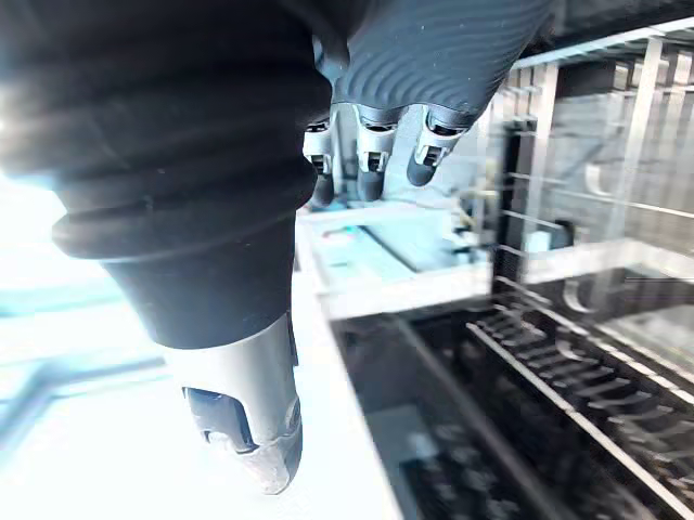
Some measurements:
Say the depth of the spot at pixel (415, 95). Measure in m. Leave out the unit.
0.092
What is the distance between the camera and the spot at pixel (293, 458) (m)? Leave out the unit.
0.089
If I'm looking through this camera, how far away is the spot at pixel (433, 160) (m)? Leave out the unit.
0.147
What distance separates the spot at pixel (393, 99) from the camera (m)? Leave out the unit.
0.094
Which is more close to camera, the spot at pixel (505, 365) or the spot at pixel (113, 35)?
spot at pixel (113, 35)
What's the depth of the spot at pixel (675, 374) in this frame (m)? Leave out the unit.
0.322
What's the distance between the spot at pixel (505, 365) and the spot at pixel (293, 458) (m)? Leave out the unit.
0.375
